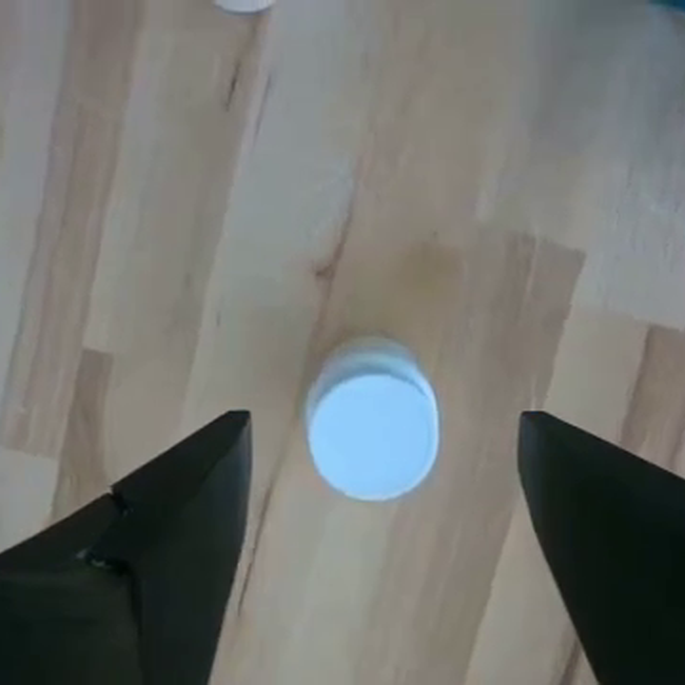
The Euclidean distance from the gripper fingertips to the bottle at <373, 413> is 5.9 cm.
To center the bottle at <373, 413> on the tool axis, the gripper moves 0.2 cm to the left and 2.2 cm down.
